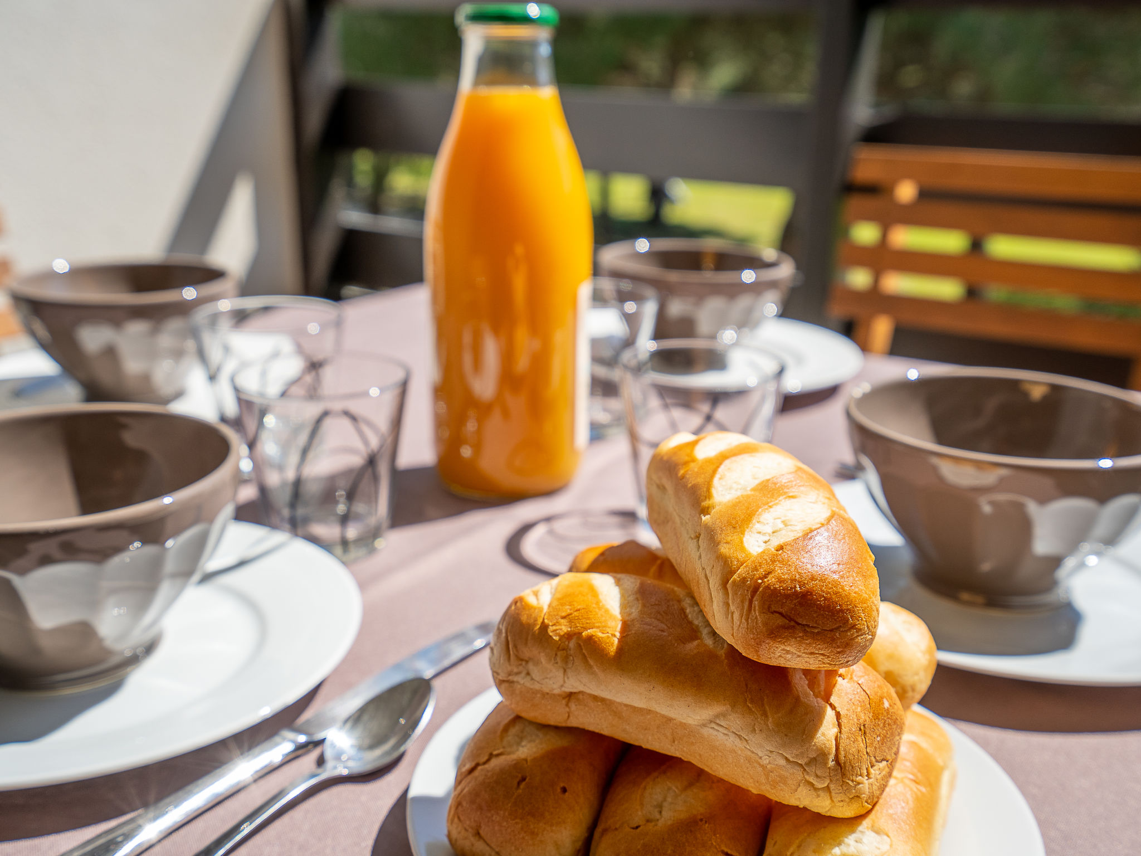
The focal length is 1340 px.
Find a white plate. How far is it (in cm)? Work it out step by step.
Location: (809, 354)
Edge pixels: (754, 334), (857, 372)
Span in pixels = sqrt((857 - 754)^2 + (372 - 334)^2) = 110 px
Real span ≈ 7.4 cm
Distance from the camera = focal length * real span / span in pixels = 1340 * 7.4 / 110 = 90.1 cm
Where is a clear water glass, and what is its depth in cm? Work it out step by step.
Location: (324, 444)
Edge pixels: (303, 355), (347, 560)
Span in pixels = sqrt((347 - 303)^2 + (560 - 355)^2) = 210 px
Real span ≈ 10.2 cm
Distance from the camera = focal length * real span / span in pixels = 1340 * 10.2 / 210 = 65.1 cm
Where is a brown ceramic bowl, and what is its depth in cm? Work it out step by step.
Location: (121, 322)
Edge pixels: (25, 324), (235, 295)
Span in pixels = sqrt((235 - 25)^2 + (324 - 295)^2) = 212 px
Real span ≈ 11.7 cm
Distance from the camera = focal length * real span / span in pixels = 1340 * 11.7 / 212 = 74.0 cm
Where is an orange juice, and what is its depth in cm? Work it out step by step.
Location: (510, 291)
Edge pixels: (466, 44), (510, 493)
Span in pixels = sqrt((510 - 466)^2 + (493 - 44)^2) = 451 px
Real span ≈ 22.8 cm
Distance from the camera = focal length * real span / span in pixels = 1340 * 22.8 / 451 = 67.7 cm
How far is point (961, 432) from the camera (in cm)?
65.8
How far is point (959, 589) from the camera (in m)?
0.58
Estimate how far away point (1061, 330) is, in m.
1.25
